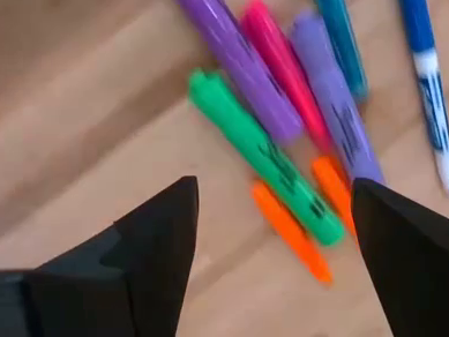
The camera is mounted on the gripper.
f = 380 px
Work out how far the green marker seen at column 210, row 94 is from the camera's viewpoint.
17cm
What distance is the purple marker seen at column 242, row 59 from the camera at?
17cm
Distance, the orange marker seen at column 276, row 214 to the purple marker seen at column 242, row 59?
9cm
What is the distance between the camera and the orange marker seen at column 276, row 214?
21cm
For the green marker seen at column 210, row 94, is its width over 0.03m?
No
